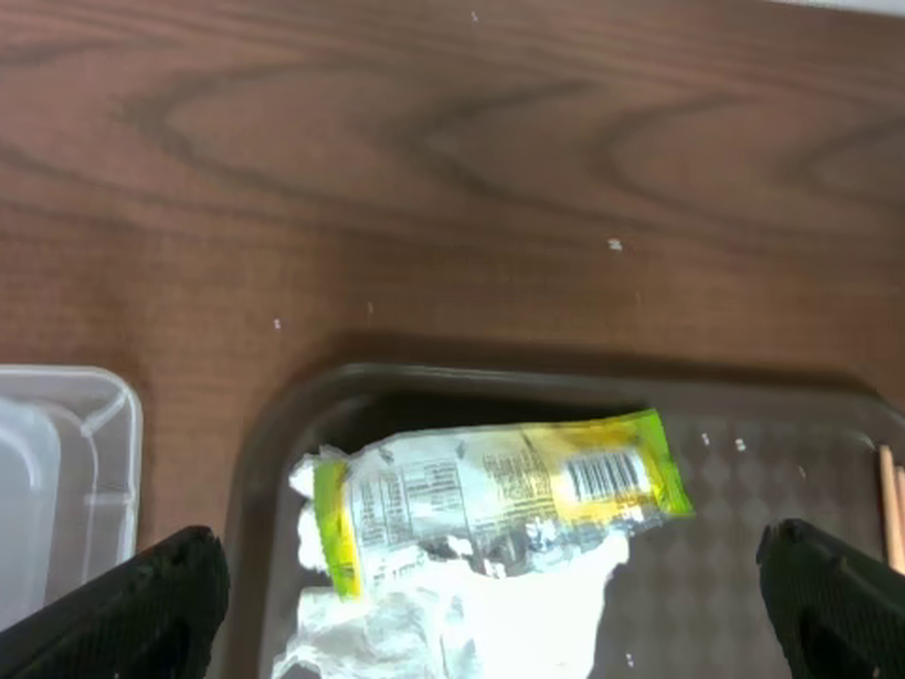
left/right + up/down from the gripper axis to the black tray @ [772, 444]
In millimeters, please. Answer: Right: 126 mm / down: 88 mm.
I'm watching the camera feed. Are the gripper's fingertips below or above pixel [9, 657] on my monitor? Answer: Above.
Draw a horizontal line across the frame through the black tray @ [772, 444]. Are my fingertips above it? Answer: No.
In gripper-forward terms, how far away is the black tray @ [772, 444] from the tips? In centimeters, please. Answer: 15.3 cm.
